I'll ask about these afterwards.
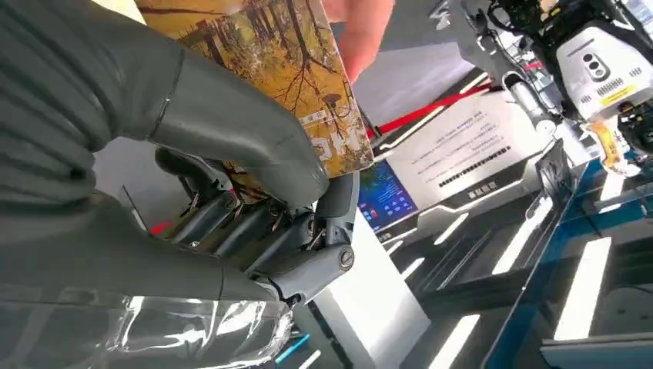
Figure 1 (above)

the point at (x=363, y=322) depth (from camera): 3.46 meters.
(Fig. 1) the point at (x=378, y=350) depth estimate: 3.40 meters.
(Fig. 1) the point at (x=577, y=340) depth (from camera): 2.00 meters.
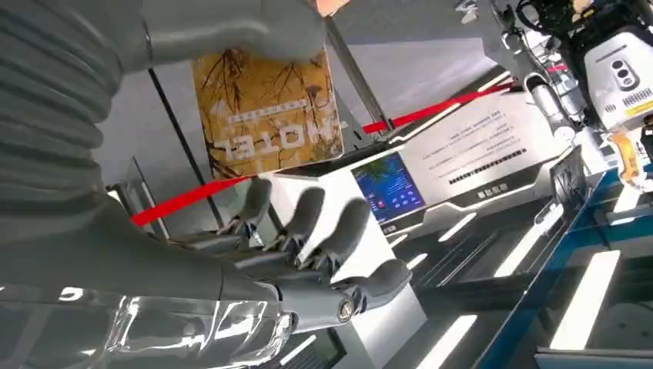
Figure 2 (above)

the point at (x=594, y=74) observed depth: 1.41 meters.
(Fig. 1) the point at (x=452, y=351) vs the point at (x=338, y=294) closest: The point at (x=452, y=351).
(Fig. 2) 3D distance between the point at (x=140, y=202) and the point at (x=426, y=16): 3.08 meters.
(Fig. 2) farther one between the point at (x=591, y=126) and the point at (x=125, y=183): The point at (x=125, y=183).
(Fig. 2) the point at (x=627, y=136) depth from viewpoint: 1.43 meters.
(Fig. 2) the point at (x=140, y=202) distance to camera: 3.04 meters.
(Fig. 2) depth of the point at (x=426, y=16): 2.94 meters.
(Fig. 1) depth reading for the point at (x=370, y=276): 3.76 meters.
